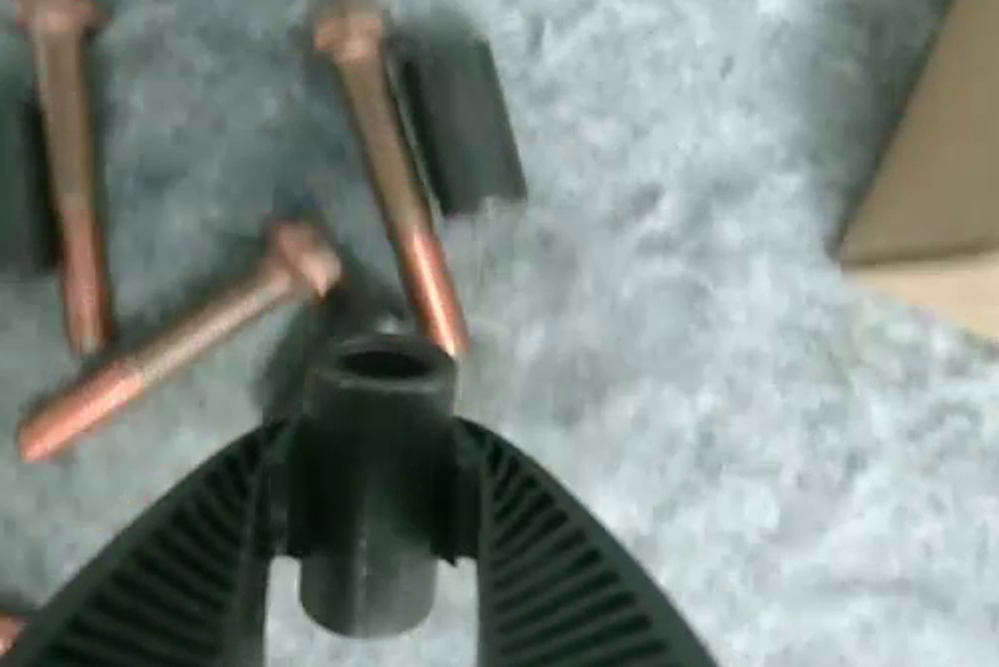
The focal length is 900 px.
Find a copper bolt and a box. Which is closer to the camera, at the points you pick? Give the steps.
Copper bolt: pixel (299, 267), depth ≈ 17.7 cm
Box: pixel (940, 237), depth ≈ 15.7 cm
Comparison: 15.7 < 17.7
Closer: box
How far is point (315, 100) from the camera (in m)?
0.19
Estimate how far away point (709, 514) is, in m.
0.19
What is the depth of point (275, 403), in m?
0.19
